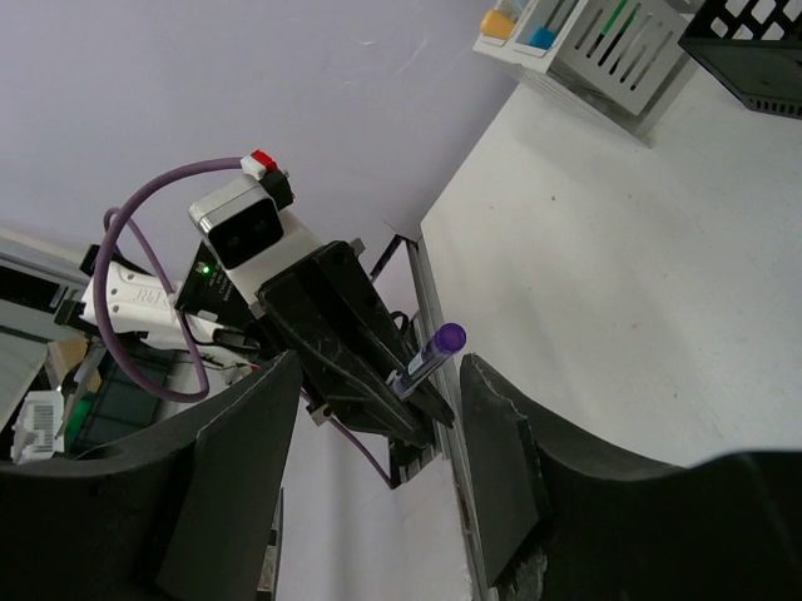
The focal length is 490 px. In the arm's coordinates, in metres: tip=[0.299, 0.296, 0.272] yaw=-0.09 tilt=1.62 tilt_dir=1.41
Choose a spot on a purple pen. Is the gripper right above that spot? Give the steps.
Purple pen: pixel (446, 343)
Going straight down, the gripper lands at: (798, 531)
Offset right in the picture ≈ 0.013 m (as if seen from straight overhead; perspective puts the point's pixel left of the landing spot)
Offset up in the picture ≈ 0.005 m
Picture right, in the arm's axes = (cos(yaw), sin(yaw)) = (cos(-0.09), sin(-0.09)) = (0.996, -0.090)
Picture up, in the arm's axes = (-sin(yaw), cos(yaw)) = (0.090, 0.996)
Move = offset right · picture right + offset up · picture up = 0.013 · (0.996, -0.090) + 0.005 · (0.090, 0.996) = (0.013, 0.004) m
New position = tip + move = (0.299, 0.296) + (0.013, 0.004) = (0.312, 0.300) m
Length of the move = √(0.013² + 0.004²) = 0.014 m
Lined up (within 0.02 m)? 0.014 < 0.02, so yes
